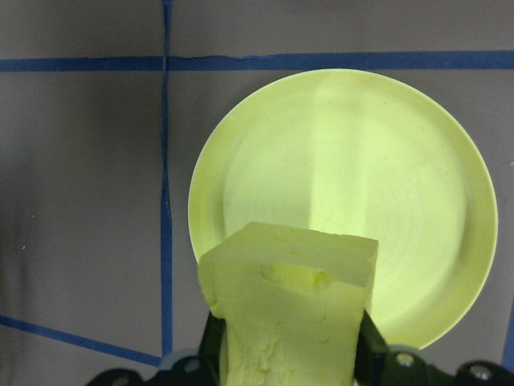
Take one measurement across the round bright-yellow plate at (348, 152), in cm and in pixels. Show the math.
True size ~ 18.4 cm
Opposite edges: (212, 132), (492, 255)
Size in pixels = sqrt((492 - 212)**2 + (255 - 132)**2) = 306 px
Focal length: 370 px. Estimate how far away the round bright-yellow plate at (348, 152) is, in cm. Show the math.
Distance = focal length * true size / size in pixels = 370 * 18.4 / 306 = 22.2 cm
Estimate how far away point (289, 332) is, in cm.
13.5
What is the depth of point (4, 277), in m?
0.35
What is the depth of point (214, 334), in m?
0.13
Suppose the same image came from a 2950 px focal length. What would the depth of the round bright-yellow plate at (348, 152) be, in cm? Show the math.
Distance = focal length * true size / size in pixels = 2950 * 18.4 / 306 = 177.4 cm
